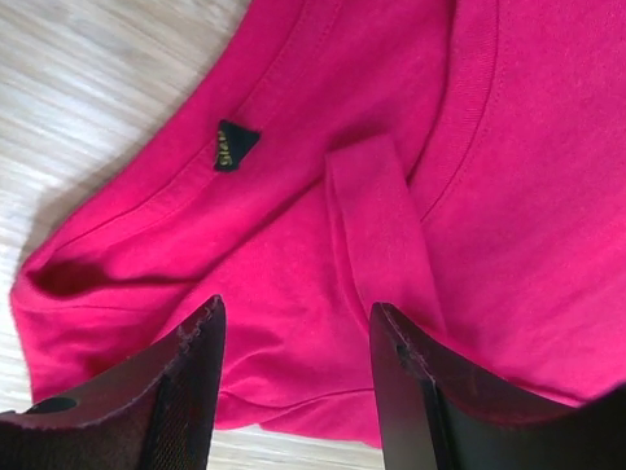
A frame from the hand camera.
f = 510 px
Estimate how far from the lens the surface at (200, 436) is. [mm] Roughly 109mm.
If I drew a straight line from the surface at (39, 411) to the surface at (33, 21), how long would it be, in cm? Roughly 10.2cm.
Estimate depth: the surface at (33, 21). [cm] Roughly 12.7cm.
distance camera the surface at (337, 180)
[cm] Roughly 17.5cm.
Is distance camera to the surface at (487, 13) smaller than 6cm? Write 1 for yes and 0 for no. 0
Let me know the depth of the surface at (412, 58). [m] Roughly 0.153m.
